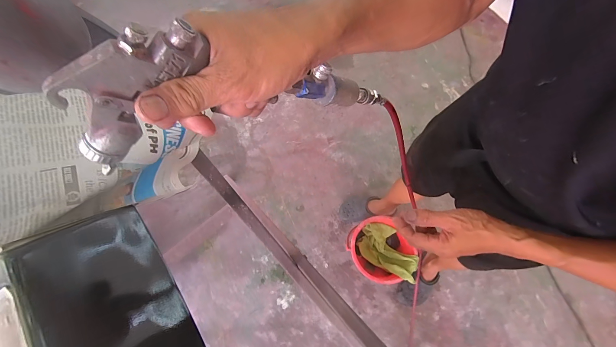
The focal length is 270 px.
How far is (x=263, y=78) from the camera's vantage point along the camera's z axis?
19.1 cm

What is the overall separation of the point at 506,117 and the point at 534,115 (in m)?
0.041

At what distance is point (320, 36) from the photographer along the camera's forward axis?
19.9cm

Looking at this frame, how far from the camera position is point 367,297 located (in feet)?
3.849

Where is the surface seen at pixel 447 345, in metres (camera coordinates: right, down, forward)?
(0.579, 0.713, 1.104)

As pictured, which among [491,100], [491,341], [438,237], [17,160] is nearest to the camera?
[17,160]

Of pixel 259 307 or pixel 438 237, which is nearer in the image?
pixel 438 237

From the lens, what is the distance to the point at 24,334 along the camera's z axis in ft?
0.633

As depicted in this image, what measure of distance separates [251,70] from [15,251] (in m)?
0.240

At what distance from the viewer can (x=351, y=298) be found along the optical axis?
1178mm

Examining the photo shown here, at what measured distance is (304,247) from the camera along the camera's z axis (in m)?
1.248

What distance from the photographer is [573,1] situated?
19.7 centimetres

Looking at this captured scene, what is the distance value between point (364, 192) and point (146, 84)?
4.044ft

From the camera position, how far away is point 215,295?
119.1 centimetres

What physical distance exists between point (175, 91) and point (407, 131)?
1.451 m

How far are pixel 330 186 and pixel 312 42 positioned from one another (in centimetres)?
116.9

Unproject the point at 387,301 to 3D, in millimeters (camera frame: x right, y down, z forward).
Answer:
(348, 560, 1167)

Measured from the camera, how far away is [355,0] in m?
0.220

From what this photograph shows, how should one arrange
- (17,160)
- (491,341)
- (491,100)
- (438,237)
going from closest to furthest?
(17,160) < (491,100) < (438,237) < (491,341)

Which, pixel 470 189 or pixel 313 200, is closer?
pixel 470 189

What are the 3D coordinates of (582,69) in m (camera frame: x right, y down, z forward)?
(0.218, -0.083, 0.212)

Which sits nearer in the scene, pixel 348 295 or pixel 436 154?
pixel 436 154

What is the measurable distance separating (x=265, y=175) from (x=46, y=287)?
3.402ft
